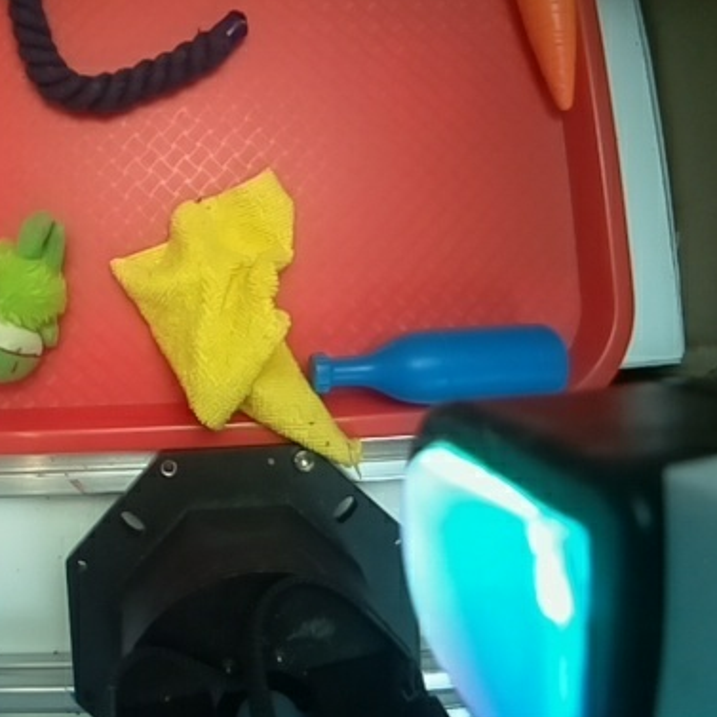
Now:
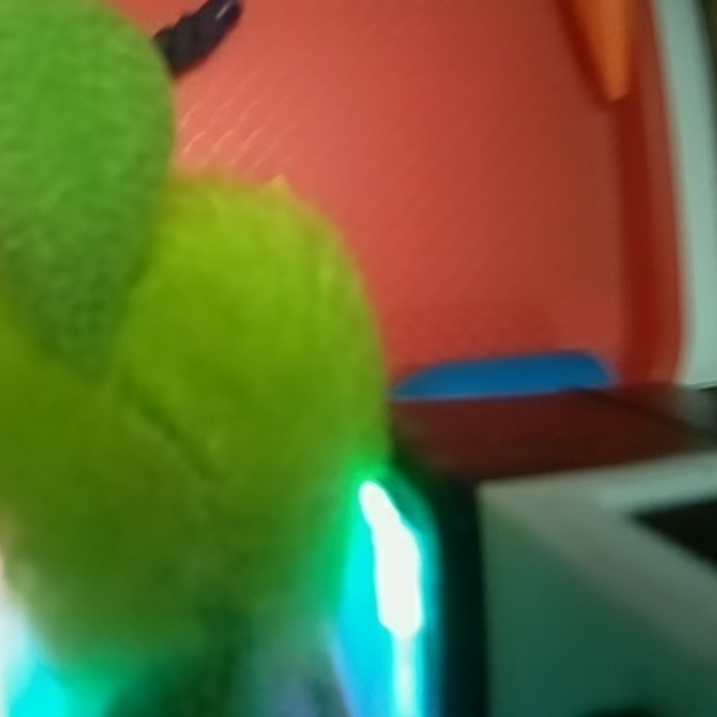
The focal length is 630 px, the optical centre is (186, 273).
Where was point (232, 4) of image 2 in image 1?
[239, 25]
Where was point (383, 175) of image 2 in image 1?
[364, 169]
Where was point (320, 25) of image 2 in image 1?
[313, 44]
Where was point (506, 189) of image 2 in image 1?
[471, 183]
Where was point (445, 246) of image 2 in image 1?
[418, 229]
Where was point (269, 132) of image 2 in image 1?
[268, 130]
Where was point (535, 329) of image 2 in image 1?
[497, 304]
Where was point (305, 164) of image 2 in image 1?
[298, 158]
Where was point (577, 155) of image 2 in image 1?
[533, 156]
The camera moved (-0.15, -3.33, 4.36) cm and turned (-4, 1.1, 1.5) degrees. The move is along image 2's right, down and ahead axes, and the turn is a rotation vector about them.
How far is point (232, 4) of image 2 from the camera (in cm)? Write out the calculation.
In image 1: (239, 25)
Lens distortion: small
Corrected for the turn = (239, 25) rotated by (4, -1.1, -1.5) degrees = (221, -28)
Parallax in y = -28 − 4 = -32 px
Pixels from centre = -28 − 273 = -301 px
Depth = (focal length × move down − pixels from centre × move ahead) ÷ parallax = (630 × (-3.33) − (-301) × 4.36) ÷ (-32) = (-2097.9 − (-1312.36)) ÷ (-32) = -785.54 ÷ (-32) = 24.5 cm
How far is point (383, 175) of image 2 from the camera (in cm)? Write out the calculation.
In image 1: (364, 169)
Lens distortion: small
Corrected for the turn = (364, 169) rotated by (4, -1.1, -1.5) degrees = (350, 119)
Parallax in y = 119 − 175 = -56 px
Pixels from centre = 119 − 273 = -154 px
Depth = (focal length × move down − pixels from centre × move ahead) ÷ parallax = (630 × (-3.33) − (-154) × 4.36) ÷ (-56) = (-2097.9 − (-671.44)) ÷ (-56) = -1426.46 ÷ (-56) = 25.5 cm
